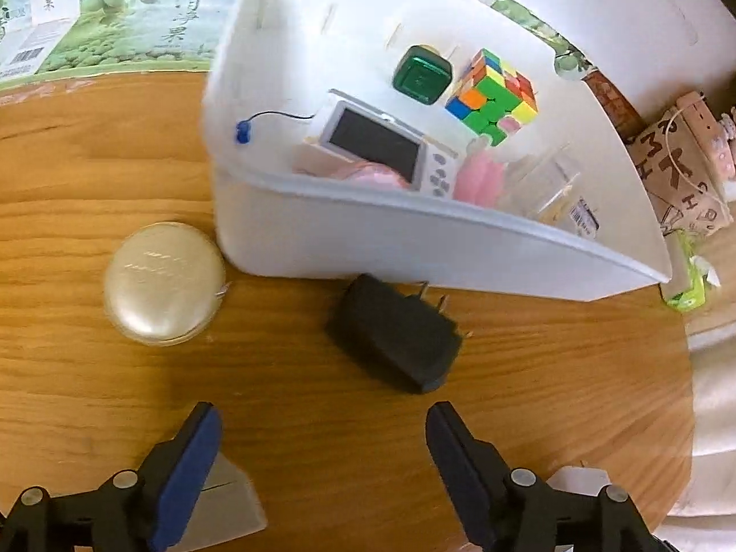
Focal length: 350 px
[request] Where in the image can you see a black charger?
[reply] column 393, row 331
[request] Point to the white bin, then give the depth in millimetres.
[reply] column 376, row 232, 113 mm
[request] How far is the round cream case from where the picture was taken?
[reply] Depth: 133 mm.
